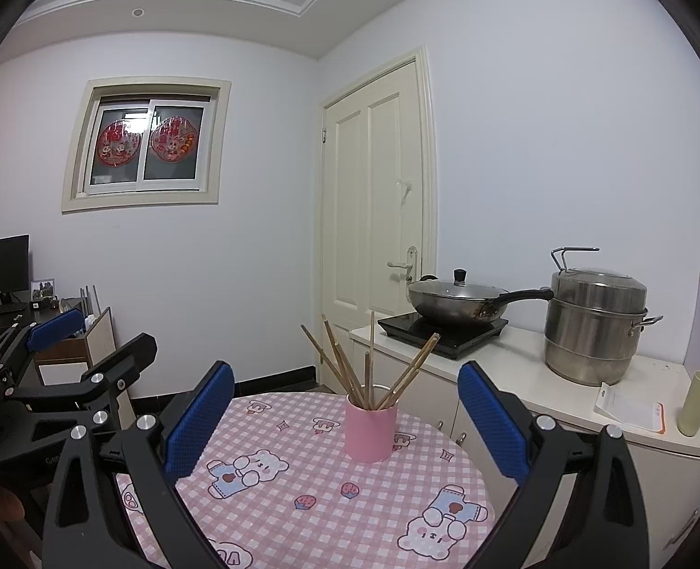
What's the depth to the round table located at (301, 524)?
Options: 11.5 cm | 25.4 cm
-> 25.4 cm
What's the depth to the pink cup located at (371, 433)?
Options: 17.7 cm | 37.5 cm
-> 37.5 cm
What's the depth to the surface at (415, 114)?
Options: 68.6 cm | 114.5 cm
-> 114.5 cm
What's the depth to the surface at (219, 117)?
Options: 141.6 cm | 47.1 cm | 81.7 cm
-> 141.6 cm
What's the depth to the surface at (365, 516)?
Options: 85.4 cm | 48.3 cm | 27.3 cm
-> 27.3 cm
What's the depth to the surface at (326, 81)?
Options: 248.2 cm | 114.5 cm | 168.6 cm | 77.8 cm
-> 168.6 cm
